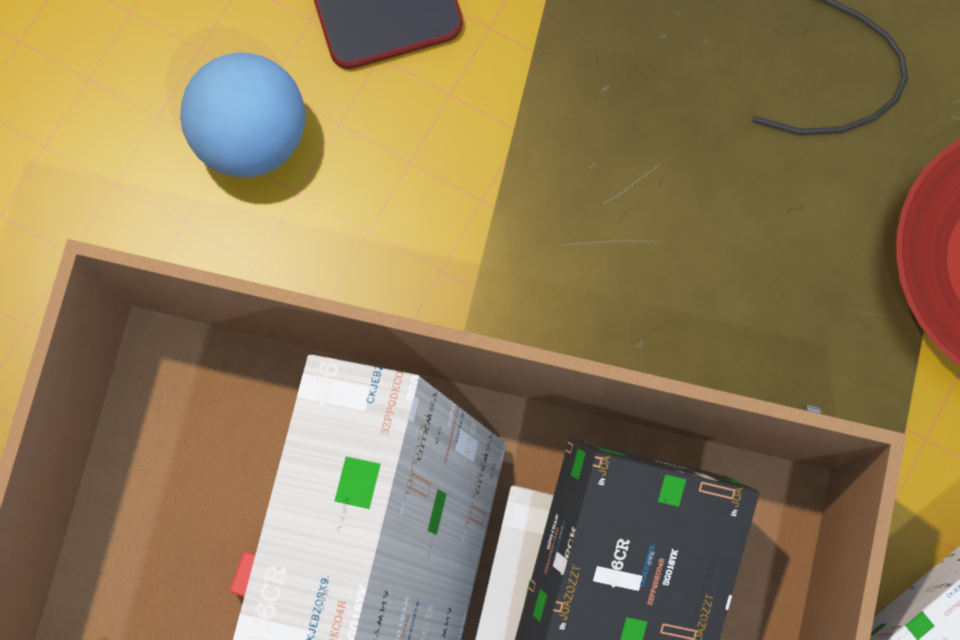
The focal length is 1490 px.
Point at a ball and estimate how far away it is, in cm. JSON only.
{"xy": [242, 115], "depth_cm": 77.2}
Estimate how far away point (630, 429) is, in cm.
80.2
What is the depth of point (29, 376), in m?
0.687
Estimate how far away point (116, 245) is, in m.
0.824
